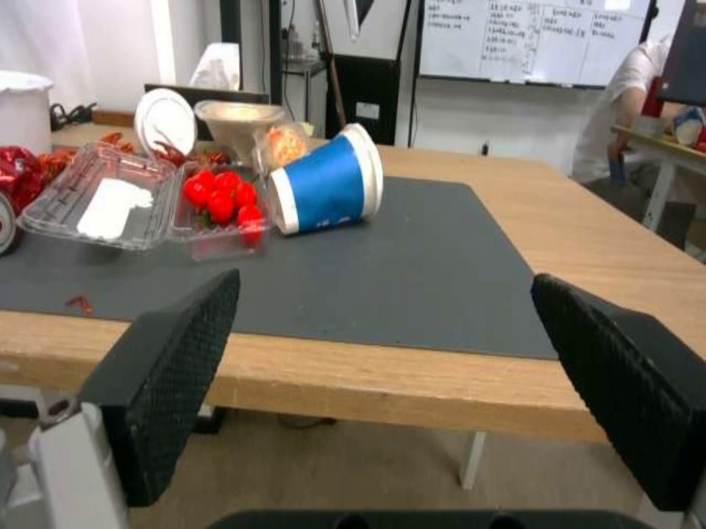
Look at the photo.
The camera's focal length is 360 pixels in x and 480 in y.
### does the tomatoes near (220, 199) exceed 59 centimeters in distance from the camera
No

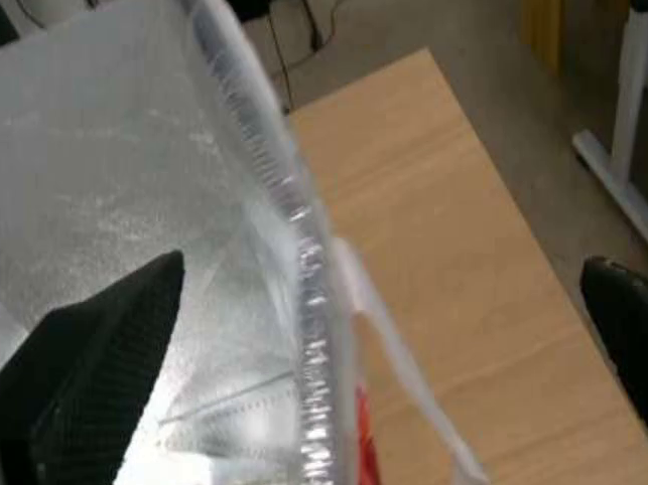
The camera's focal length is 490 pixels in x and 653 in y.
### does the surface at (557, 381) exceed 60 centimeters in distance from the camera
No

